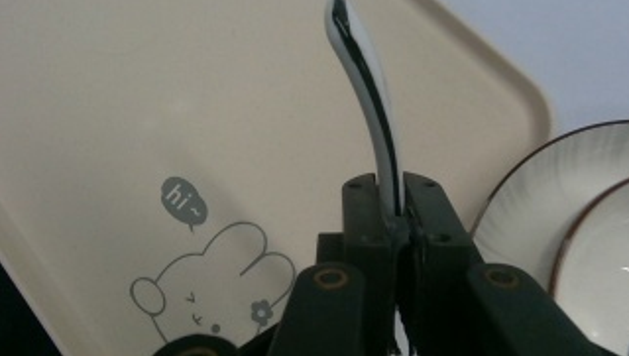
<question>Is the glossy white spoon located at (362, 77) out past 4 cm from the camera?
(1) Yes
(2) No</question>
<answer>1</answer>
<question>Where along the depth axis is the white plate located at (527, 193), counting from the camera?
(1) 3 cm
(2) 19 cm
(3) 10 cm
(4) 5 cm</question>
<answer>2</answer>
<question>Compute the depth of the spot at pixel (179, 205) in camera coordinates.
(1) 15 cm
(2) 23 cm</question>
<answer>2</answer>
